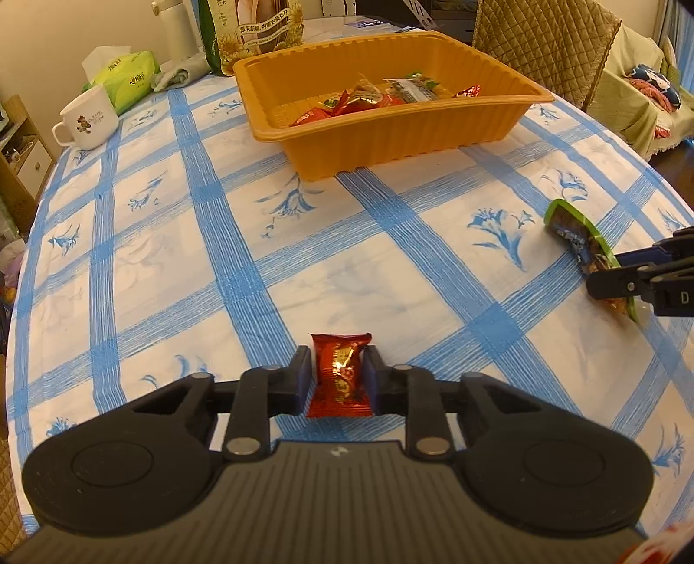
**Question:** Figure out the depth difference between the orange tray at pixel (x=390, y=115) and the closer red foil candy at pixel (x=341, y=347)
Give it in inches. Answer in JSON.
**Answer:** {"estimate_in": 2.0}

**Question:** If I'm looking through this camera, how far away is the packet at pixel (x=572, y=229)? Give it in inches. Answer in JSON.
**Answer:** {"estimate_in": 7.1}

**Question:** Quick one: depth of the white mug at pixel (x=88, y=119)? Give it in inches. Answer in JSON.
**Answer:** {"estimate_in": 12.9}

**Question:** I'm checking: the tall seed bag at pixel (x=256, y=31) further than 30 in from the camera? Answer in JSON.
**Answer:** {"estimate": false}

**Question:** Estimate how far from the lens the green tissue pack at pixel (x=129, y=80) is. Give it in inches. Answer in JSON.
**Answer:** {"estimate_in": 16.2}

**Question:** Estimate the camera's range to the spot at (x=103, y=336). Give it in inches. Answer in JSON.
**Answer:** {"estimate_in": 7.5}

